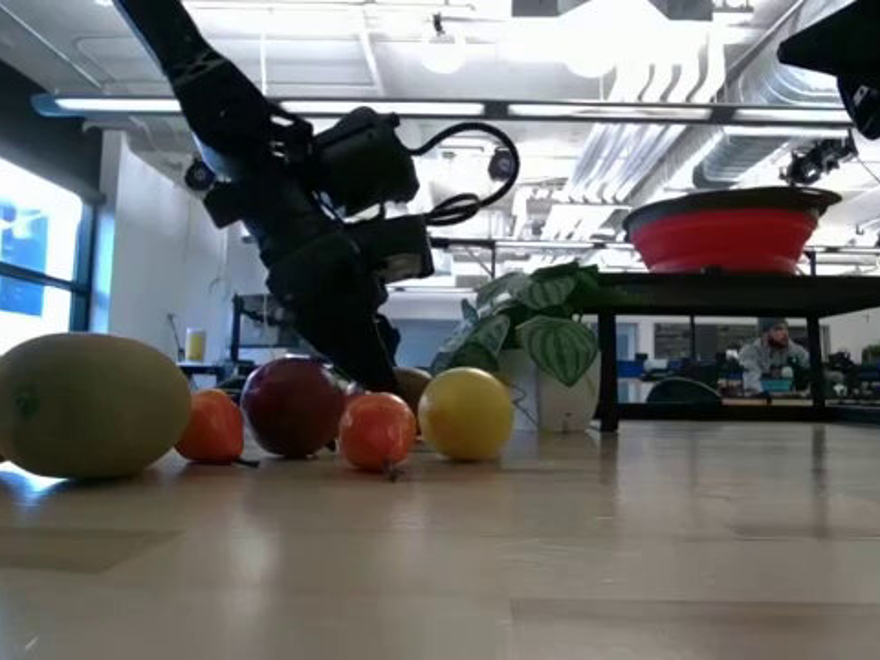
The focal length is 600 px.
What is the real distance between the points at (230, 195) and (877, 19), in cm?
44.5
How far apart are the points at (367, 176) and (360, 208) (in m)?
0.027
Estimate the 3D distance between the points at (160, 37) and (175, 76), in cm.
3.4
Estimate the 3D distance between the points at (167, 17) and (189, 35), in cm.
1.9
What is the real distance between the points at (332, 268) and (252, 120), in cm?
15.7
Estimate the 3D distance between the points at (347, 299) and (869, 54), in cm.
36.2
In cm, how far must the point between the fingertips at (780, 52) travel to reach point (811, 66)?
2.3
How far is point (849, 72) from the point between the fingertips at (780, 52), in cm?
4.7
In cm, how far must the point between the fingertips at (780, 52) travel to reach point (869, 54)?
5.2
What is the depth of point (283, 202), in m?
0.425
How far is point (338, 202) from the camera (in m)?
0.460
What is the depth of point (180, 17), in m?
0.432
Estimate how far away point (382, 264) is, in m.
0.432
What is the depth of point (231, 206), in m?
0.446
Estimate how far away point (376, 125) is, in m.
0.461
